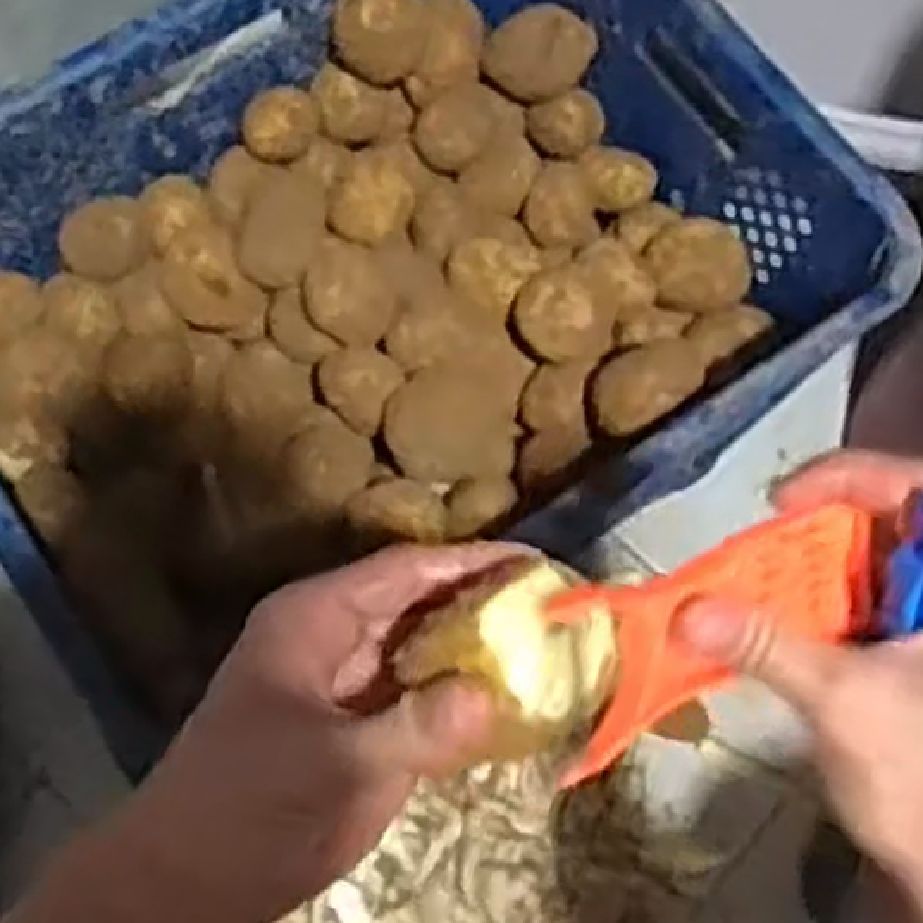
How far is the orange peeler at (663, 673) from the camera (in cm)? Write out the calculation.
Endpoints: (562, 785), (875, 521)
True span ≈ 12.1 cm
Span in pixels = √((875 − 562)² + (785 − 521)²) = 409 px
Focal length ≈ 1350 px
Depth = focal length × true span ÷ span in pixels = 1350 × 12.1 ÷ 409 = 39.9 cm
